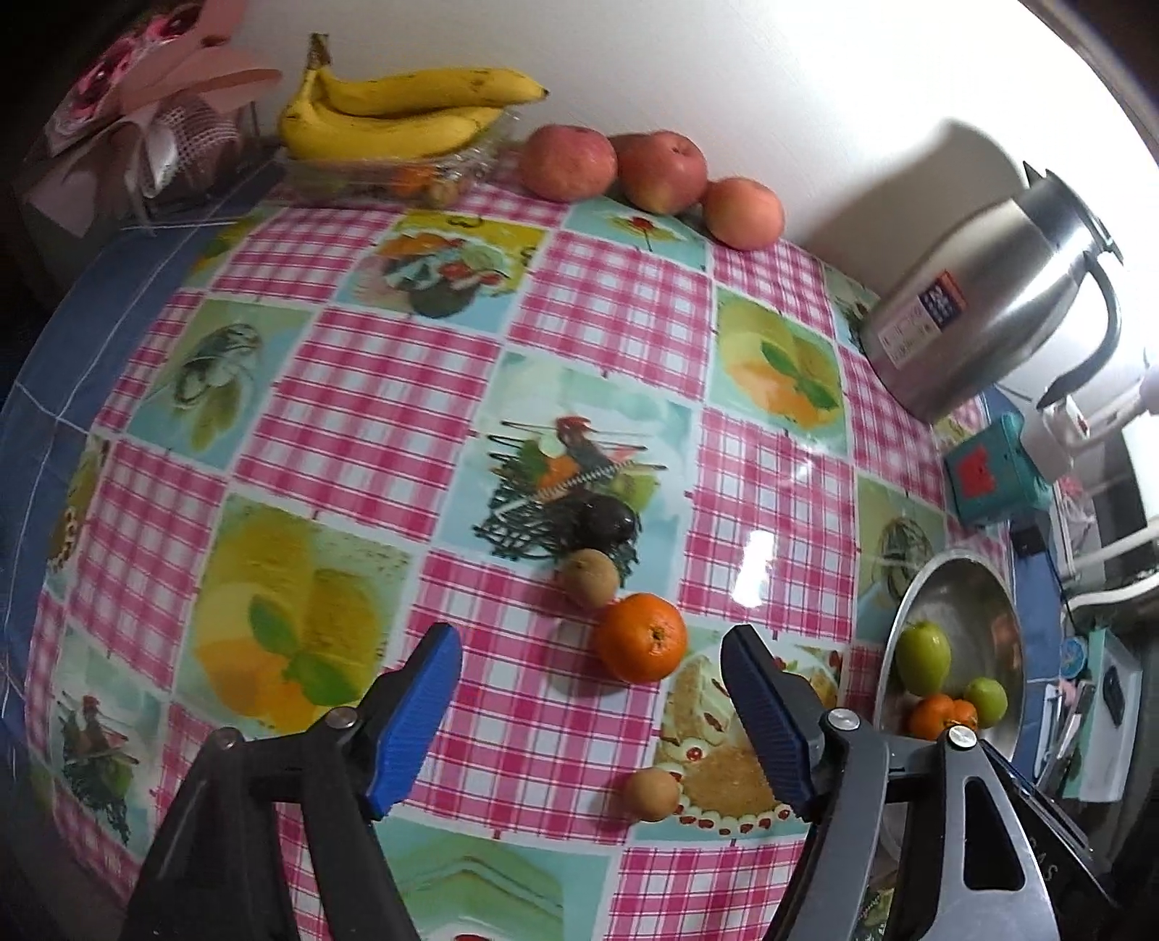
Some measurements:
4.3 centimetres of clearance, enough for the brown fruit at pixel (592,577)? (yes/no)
yes
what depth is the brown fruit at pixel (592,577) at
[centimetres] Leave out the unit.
19.0
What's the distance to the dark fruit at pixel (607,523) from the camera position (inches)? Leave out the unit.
8.0
